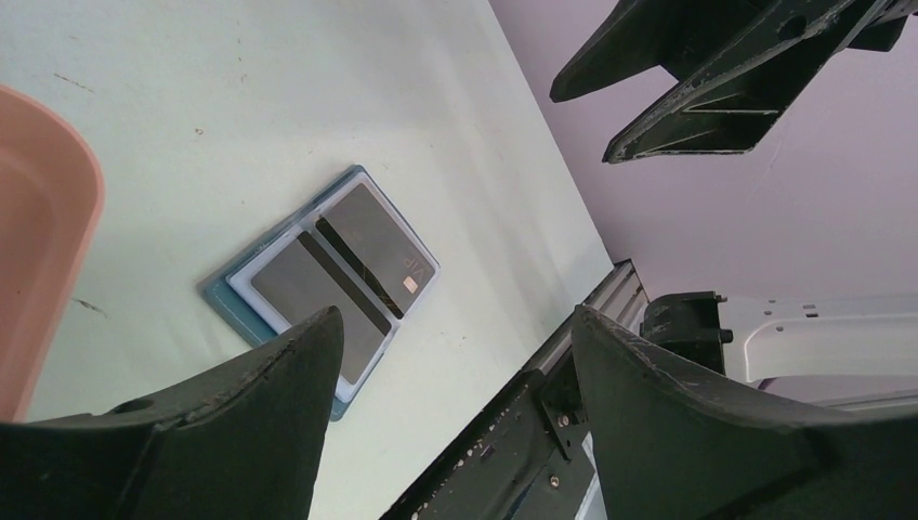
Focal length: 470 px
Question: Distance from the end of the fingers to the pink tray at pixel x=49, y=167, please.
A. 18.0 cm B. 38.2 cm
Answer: A

